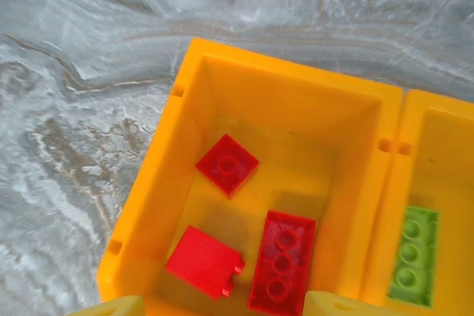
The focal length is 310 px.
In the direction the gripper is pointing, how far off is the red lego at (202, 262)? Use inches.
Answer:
3.4 in.
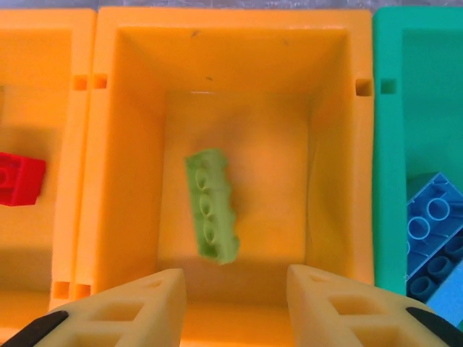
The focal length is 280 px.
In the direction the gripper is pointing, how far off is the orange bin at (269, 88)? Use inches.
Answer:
4.6 in.
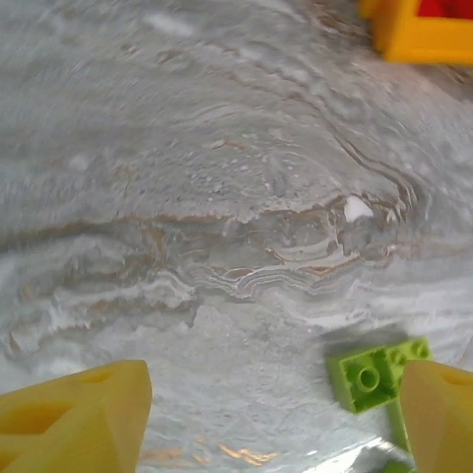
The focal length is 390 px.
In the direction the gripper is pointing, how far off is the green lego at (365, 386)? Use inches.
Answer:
3.8 in.
